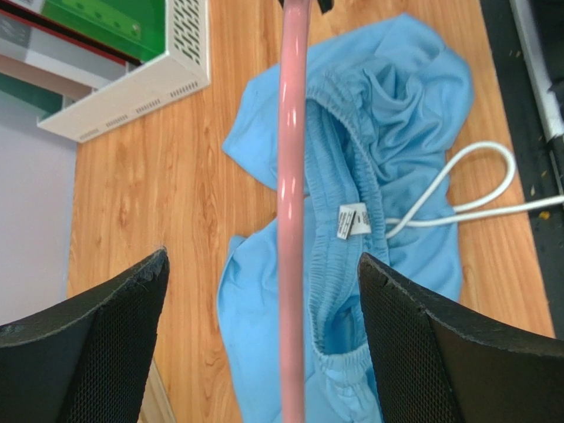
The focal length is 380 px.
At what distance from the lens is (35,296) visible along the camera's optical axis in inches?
24.77

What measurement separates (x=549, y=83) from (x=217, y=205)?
1.286 ft

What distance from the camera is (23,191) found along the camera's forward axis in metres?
0.643

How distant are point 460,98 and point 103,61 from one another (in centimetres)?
49.4

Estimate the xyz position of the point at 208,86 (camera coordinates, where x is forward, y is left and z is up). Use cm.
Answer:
(58.2, 11.3, 19.2)

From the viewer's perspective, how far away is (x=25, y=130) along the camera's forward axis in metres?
0.666

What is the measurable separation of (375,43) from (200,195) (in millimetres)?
301

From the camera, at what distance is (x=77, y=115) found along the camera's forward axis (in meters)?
0.630

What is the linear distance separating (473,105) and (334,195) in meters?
0.165

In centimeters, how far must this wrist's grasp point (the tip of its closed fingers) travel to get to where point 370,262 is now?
4.1

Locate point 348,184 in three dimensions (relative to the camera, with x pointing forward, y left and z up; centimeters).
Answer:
(38.6, -6.6, 2.7)

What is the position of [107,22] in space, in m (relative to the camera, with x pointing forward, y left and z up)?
(0.472, 0.222, 0.239)

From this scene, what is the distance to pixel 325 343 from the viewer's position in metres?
0.332

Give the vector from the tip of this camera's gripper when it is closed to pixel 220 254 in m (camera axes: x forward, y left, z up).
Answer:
(0.363, 0.077, -0.038)

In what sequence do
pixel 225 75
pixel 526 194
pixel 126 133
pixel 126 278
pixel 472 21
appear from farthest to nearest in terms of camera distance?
pixel 126 133 → pixel 225 75 → pixel 472 21 → pixel 526 194 → pixel 126 278

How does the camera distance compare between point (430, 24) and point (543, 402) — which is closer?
point (543, 402)

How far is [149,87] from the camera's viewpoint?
22.56 inches

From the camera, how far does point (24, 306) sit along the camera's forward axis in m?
0.612

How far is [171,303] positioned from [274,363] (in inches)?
7.39

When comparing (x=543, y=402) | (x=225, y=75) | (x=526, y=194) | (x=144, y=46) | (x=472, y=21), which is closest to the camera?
(x=543, y=402)

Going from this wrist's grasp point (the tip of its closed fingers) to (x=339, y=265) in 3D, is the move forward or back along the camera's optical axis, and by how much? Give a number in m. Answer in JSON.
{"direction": "forward", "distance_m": 0.213}

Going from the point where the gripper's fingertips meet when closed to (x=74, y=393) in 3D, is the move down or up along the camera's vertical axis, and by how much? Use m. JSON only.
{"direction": "down", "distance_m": 0.017}

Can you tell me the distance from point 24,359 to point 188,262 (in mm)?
490

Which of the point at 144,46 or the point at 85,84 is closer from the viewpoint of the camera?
the point at 144,46

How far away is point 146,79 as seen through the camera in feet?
1.813

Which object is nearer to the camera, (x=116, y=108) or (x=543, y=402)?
(x=543, y=402)

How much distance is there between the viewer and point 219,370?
0.479 m
